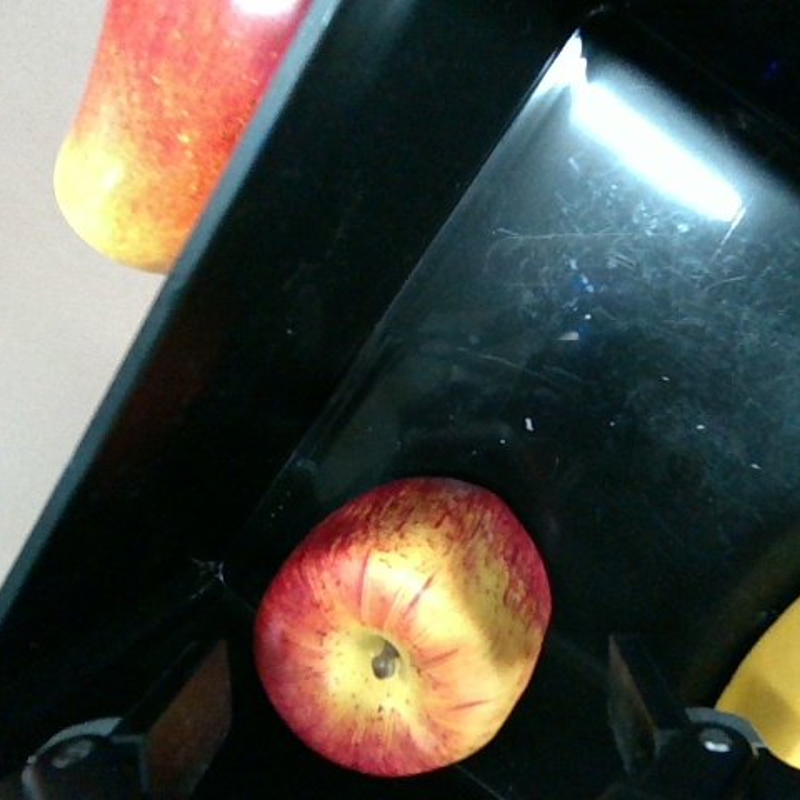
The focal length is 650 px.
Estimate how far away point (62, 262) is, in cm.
21.5
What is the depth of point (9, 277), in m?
0.220
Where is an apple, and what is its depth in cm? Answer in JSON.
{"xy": [404, 627], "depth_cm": 14.2}
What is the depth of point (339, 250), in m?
0.138
